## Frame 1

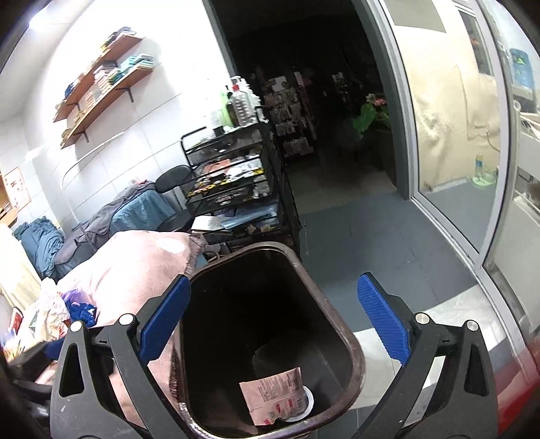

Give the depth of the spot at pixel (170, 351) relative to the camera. 20.1 centimetres.
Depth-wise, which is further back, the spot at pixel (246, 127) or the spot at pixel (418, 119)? The spot at pixel (418, 119).
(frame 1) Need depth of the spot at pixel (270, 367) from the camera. 42.5 centimetres.
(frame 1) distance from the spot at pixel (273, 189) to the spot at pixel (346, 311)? 63.6 centimetres.
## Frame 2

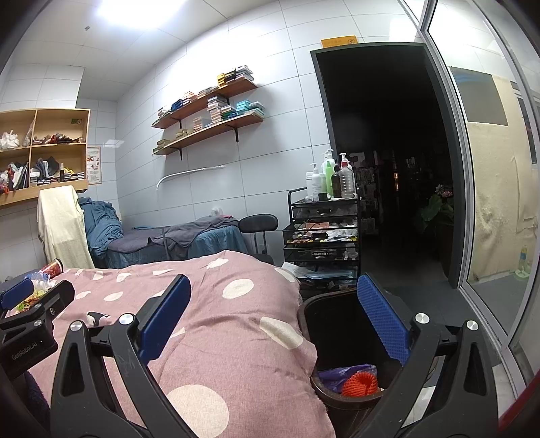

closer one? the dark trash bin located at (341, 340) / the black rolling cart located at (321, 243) The dark trash bin.
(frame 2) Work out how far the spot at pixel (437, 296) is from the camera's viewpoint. 115.6 centimetres.
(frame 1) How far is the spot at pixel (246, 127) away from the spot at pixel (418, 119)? 114.1 centimetres.
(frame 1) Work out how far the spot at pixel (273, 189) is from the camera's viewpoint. 73.5 centimetres.
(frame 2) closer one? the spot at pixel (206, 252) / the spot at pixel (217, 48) The spot at pixel (206, 252).
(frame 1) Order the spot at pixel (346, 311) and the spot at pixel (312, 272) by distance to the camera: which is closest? The spot at pixel (346, 311).
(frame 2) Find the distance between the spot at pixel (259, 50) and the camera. 140.9 centimetres.
